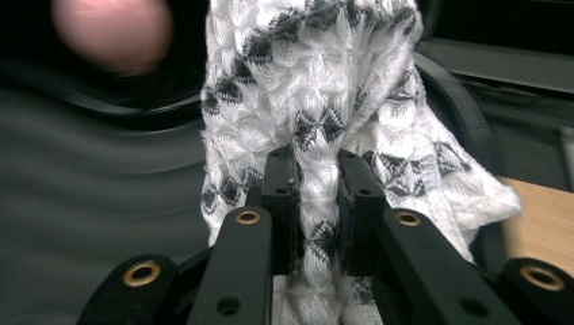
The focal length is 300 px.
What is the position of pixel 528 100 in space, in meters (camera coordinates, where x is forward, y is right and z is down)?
(1.541, 1.278, -0.324)

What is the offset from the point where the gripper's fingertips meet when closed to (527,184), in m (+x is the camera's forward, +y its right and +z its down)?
(0.251, 0.291, 0.022)

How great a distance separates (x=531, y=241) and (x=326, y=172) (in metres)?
0.340

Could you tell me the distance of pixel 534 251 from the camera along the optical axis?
29.9 cm

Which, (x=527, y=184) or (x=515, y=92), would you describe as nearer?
(x=527, y=184)

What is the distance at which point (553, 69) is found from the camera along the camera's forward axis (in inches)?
49.51

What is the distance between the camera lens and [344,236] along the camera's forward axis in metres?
0.081

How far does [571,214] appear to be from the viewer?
330 millimetres

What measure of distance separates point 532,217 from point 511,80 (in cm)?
135.6

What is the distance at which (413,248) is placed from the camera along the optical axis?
0.205 feet

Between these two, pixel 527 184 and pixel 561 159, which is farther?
pixel 561 159

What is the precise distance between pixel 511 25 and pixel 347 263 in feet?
5.310

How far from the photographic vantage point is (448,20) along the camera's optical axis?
53.01 inches

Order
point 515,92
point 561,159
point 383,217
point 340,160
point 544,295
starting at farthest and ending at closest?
point 515,92 → point 561,159 → point 340,160 → point 383,217 → point 544,295

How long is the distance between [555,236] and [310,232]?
364 mm

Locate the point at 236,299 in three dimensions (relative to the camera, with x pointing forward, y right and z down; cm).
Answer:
(5.0, -0.9, 2.4)

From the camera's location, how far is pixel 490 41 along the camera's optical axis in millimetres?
1310

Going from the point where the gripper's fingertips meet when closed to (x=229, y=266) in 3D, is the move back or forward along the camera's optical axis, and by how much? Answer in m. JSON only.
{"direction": "back", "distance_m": 0.055}

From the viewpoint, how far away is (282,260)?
0.265 ft

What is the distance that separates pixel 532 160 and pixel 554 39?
49.8 centimetres

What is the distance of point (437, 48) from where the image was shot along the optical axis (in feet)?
4.554

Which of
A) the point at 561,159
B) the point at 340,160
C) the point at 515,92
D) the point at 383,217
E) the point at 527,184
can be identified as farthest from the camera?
the point at 515,92

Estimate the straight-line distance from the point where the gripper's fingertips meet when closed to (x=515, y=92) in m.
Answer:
1.910

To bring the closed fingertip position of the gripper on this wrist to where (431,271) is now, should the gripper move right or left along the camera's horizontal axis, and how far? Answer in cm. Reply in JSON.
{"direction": "right", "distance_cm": 1.9}

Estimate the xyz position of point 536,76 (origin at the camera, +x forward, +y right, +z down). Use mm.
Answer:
(1303, 1117, -383)
